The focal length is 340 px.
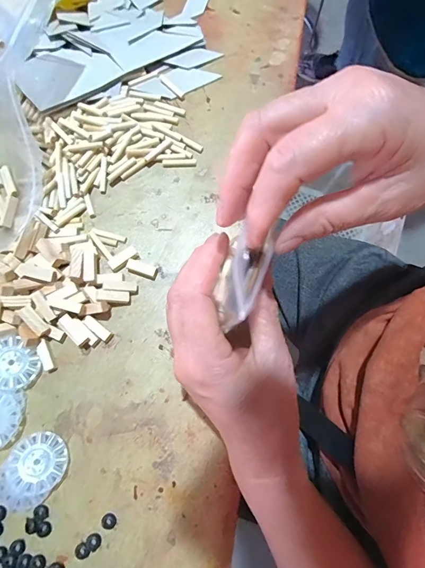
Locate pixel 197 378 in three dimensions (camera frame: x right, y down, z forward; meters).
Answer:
(-0.008, 0.053, 0.193)

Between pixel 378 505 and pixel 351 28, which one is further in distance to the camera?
pixel 351 28

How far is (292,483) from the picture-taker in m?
0.204

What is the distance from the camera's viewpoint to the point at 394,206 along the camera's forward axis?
16.1cm

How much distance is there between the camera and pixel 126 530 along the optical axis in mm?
243

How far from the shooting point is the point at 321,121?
0.457ft

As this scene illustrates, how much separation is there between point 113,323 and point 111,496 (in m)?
0.125

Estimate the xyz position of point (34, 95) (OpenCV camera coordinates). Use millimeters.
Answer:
(-158, -167, 303)

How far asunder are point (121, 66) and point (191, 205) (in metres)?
0.155

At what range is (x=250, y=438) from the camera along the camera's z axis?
7.86 inches

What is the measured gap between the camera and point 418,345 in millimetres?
291

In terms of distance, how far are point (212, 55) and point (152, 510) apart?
0.402m

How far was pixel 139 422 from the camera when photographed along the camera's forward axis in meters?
0.261

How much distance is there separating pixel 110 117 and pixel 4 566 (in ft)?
1.158

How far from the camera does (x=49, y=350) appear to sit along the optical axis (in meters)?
0.270

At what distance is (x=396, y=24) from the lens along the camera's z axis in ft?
1.899

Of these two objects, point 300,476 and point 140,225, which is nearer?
point 300,476

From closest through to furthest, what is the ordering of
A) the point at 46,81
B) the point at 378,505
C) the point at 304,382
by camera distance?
the point at 378,505, the point at 46,81, the point at 304,382

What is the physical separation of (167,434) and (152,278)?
0.399 ft

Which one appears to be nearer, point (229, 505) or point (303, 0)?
point (229, 505)

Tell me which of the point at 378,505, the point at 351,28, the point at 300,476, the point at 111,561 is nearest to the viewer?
the point at 300,476

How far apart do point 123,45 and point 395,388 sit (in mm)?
405

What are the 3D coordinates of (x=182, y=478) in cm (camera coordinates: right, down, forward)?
(-2.2, 14.1, 25.0)
